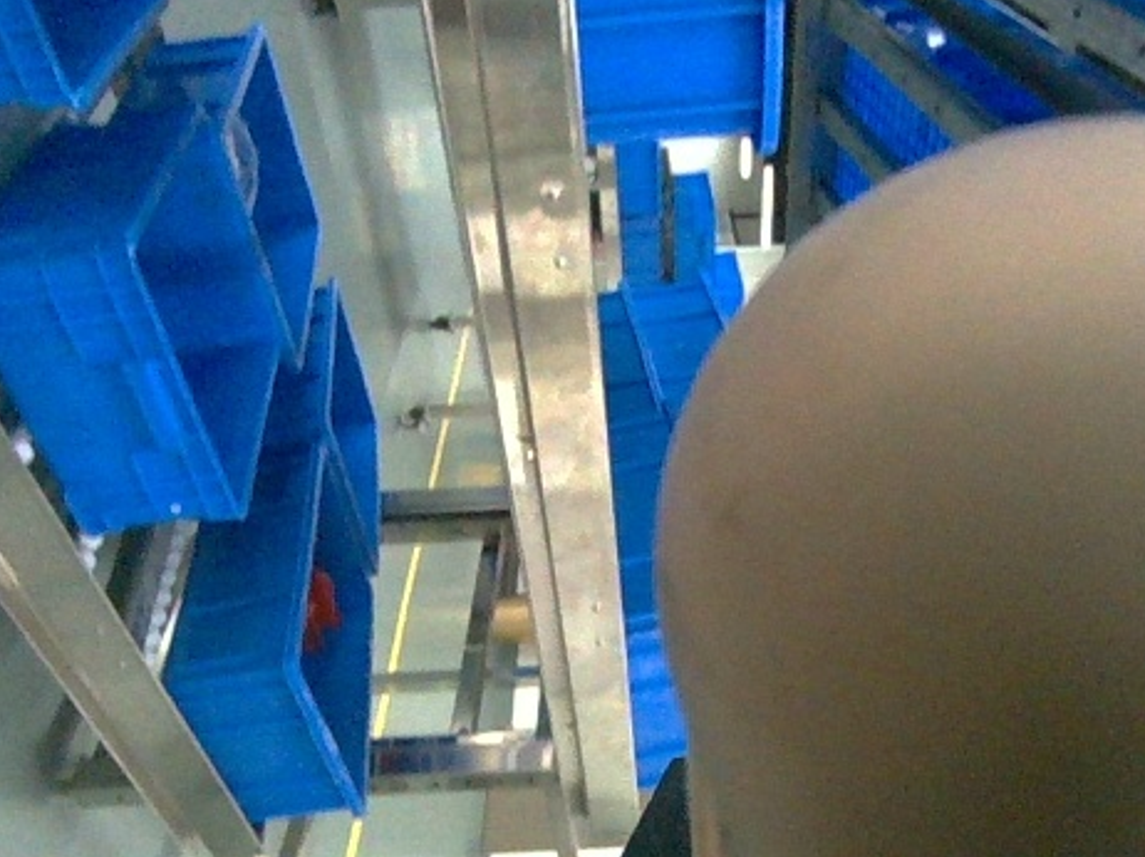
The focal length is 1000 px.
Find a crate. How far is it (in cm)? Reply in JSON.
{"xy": [682, 23], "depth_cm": 69.5}
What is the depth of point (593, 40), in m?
0.694
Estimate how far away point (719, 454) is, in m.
0.063
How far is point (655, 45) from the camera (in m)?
0.702
